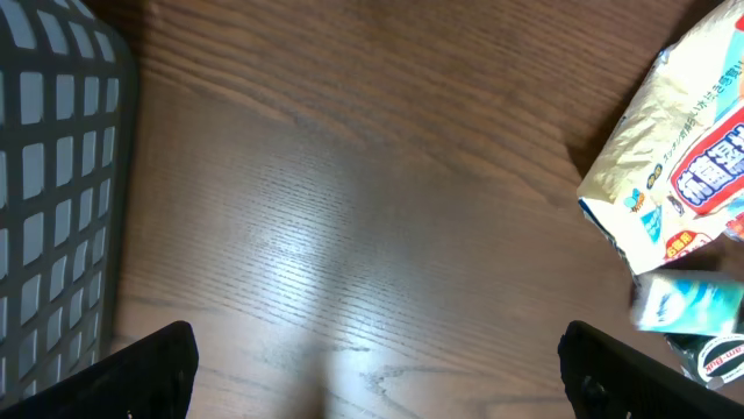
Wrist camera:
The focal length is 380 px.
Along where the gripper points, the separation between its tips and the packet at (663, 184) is 17.8 cm.
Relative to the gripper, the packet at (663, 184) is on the right.
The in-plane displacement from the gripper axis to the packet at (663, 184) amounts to 20.6 cm to the right and 2.9 cm down.
